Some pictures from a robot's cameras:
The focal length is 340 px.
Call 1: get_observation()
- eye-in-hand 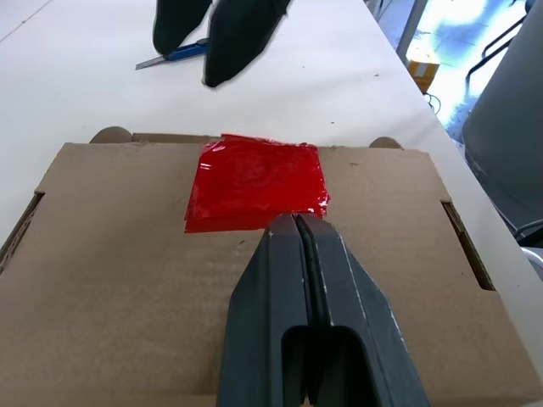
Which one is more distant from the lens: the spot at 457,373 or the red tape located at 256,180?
red tape located at 256,180
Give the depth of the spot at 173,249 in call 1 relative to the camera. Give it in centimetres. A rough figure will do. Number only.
10
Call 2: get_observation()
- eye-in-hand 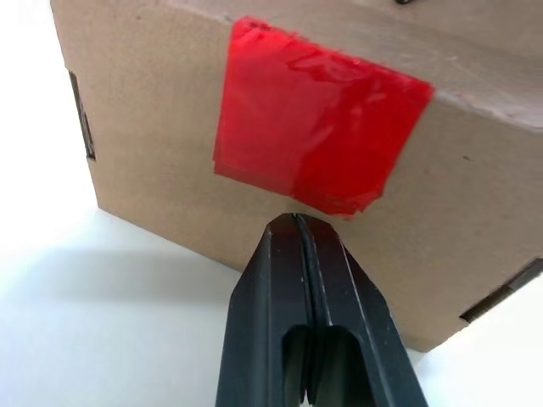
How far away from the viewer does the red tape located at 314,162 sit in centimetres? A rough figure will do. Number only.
8
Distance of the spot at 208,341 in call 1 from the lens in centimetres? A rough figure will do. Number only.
8
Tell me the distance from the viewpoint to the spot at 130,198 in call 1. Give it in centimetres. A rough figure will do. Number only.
12
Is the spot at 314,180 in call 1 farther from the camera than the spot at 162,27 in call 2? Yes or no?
yes
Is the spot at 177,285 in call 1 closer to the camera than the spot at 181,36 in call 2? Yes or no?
no
